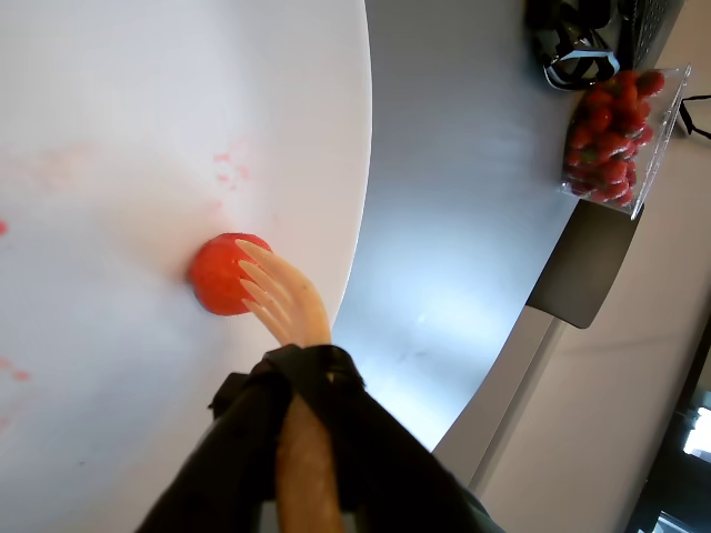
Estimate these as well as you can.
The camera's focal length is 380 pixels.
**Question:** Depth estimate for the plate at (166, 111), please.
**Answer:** About 15.5cm from the camera.

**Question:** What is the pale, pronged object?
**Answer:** A fork

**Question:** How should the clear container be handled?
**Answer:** Gently, keeping it upright

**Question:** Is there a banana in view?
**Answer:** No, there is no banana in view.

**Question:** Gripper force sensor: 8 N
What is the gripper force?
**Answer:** 8 N

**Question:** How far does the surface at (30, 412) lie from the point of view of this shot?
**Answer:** That's 14.3cm.

